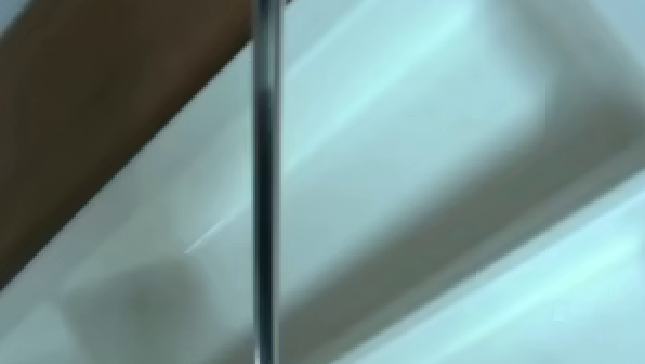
Q: Tell me how far into the scene the spot at <332, 202> sits, measured from the camera.
A: 30 cm B: 62 cm
A: A
Q: please estimate depth for the spot at <472, 113>
A: 51 cm B: 27 cm
A: B
Q: How far from the camera would you say the spot at <148, 282> is?
A: 47 cm B: 34 cm
A: B
Q: What's the depth of the spot at <635, 187> in this frame?
A: 20 cm B: 35 cm
A: A
